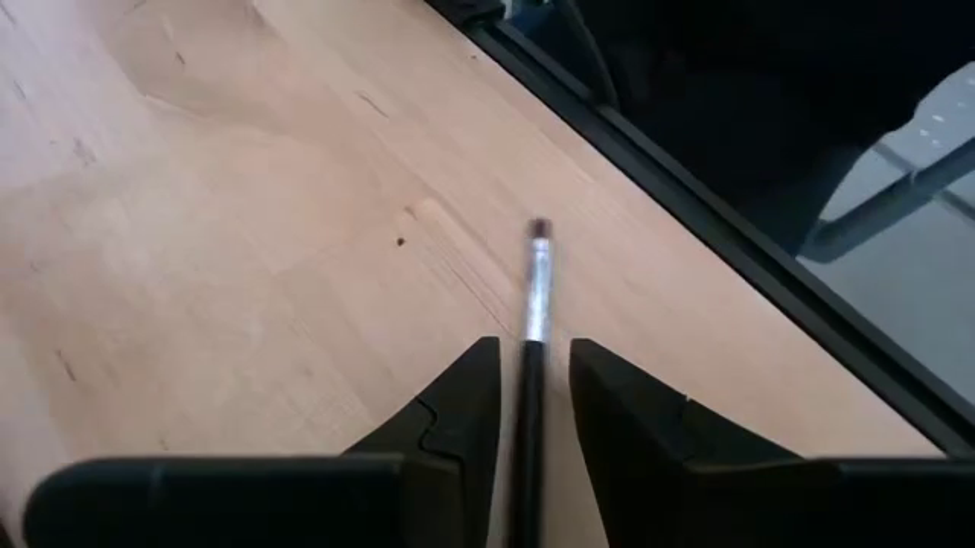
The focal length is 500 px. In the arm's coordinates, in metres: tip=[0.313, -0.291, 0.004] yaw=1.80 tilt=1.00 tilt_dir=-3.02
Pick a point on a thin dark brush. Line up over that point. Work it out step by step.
Thin dark brush: at (533, 318)
Spot straight below the gripper: (533, 371)
Error right in the picture ≈ 0.000 m
Error up in the picture ≈ 0.014 m
Picture right, in the arm's axes = (cos(yaw), sin(yaw)) = (cos(1.80), sin(1.80)) = (-0.227, 0.974)
Picture up, in the arm's axes = (-sin(yaw), cos(yaw)) = (-0.974, -0.227)
Move = error right × picture right + error up × picture up = 0.000 × (-0.227, 0.974) + 0.014 × (-0.974, -0.227) = (-0.014, -0.003) m
Target = tip + move = (0.313, -0.291) + (-0.014, -0.003) = (0.299, -0.294) m
Distance to move = √((-0.014)² + (-0.003)²) = 0.014 m
Lined up before the move (within 0.02 m)? 0.014 < 0.02, so yes
